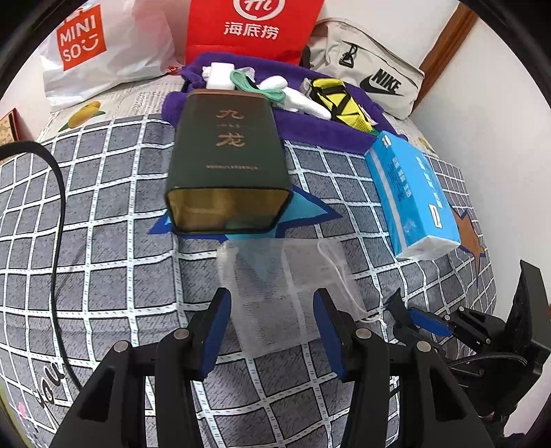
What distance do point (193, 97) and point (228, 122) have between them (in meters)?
0.05

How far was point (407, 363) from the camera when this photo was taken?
60 mm

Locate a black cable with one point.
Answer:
(61, 213)

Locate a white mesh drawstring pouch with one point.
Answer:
[282,293]

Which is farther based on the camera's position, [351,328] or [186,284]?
[186,284]

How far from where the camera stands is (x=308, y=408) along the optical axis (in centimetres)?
12.3

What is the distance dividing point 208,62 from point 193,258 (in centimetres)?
32.9

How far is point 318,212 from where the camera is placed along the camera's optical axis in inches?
7.83

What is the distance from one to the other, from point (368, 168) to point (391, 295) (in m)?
0.17

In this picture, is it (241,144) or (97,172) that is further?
(97,172)

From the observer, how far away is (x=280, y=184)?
12.5 cm

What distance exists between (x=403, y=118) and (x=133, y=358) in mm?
668

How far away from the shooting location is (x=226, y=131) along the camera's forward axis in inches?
5.12

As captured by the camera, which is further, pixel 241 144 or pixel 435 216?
pixel 435 216

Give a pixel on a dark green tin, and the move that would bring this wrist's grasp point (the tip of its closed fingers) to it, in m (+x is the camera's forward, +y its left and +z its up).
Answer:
(227, 172), offset (-0.014, 0.026, 0.074)

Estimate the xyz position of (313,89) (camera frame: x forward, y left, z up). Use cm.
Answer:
(25.0, -6.1, 22.1)

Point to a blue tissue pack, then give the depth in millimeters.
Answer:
(413,196), 179 millimeters

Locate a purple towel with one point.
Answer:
(320,127)

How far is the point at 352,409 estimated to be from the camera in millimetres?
45

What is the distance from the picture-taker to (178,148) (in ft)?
0.38

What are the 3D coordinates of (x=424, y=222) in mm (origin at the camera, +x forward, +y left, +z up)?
(165, -146, 16)

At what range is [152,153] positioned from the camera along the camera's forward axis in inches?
6.80
